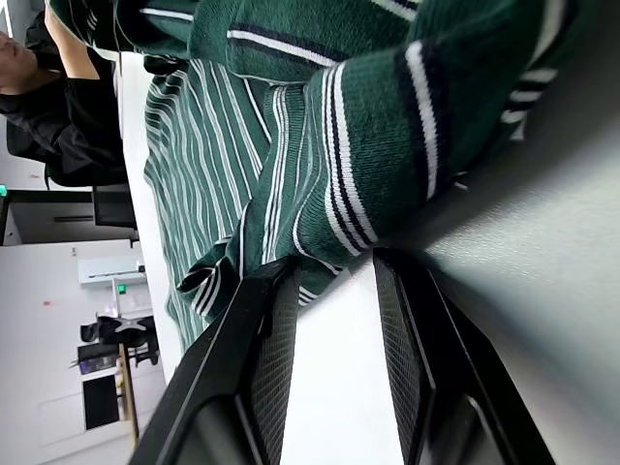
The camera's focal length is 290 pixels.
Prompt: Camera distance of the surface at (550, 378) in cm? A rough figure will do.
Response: I'd estimate 7 cm.

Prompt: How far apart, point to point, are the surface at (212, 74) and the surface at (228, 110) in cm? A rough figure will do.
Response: Roughly 3 cm in a straight line.

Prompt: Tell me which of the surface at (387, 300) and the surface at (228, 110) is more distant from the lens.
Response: That's the surface at (228, 110).

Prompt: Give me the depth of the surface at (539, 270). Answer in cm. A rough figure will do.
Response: Around 7 cm.

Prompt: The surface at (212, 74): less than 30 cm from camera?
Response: Yes

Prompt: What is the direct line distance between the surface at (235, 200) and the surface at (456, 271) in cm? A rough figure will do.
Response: I'd say 14 cm.

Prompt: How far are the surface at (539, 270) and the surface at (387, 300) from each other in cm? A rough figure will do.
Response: ~3 cm

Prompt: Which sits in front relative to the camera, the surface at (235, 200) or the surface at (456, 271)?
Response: the surface at (456, 271)

